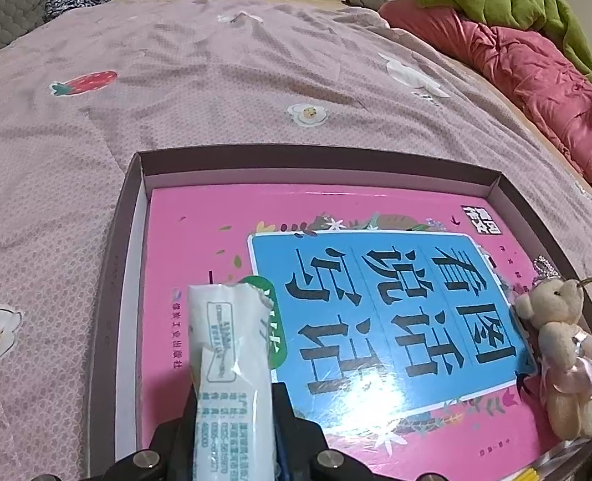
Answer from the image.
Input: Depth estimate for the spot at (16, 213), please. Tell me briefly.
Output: The spot at (16, 213) sits about 0.164 m away.
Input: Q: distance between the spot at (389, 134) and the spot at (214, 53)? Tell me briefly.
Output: Approximately 0.231 m.
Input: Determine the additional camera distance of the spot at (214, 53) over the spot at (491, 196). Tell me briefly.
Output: Depth difference is 0.085 m.
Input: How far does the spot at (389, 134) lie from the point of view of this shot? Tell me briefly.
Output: Its depth is about 0.308 m.
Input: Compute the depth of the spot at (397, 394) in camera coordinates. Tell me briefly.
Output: Its depth is about 0.142 m.
